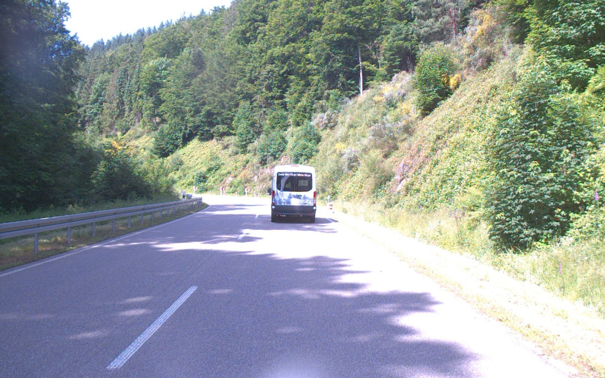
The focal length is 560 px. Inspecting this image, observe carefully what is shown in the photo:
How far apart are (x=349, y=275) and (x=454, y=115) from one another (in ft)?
73.1

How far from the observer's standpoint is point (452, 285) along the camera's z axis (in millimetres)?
8883

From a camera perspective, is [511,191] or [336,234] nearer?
[511,191]

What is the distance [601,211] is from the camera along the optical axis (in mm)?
11054

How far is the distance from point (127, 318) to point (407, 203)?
2034 centimetres

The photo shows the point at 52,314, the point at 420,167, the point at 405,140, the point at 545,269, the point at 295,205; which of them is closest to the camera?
the point at 52,314

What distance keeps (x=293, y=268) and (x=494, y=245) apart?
5.14 metres

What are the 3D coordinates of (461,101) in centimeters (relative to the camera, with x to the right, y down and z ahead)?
(947, -498, 3294)

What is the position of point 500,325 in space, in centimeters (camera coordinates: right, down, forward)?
(225, 148, 632)

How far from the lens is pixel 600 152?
14.2 m

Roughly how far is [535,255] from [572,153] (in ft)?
8.66

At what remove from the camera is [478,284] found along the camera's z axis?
29.1 feet

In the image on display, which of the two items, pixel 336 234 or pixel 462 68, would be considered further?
pixel 462 68

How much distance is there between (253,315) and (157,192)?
147ft

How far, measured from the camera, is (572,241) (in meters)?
11.4

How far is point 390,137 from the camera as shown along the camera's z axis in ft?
127

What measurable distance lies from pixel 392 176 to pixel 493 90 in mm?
8662

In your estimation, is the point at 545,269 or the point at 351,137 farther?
the point at 351,137

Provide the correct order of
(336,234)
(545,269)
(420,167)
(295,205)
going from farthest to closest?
(420,167), (295,205), (336,234), (545,269)

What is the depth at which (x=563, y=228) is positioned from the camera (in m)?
12.4

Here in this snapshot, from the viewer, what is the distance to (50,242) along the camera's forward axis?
15365 millimetres

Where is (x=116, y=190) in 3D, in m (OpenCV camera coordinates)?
(-13.68, 0.10, 41.07)

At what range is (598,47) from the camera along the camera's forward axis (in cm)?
1792
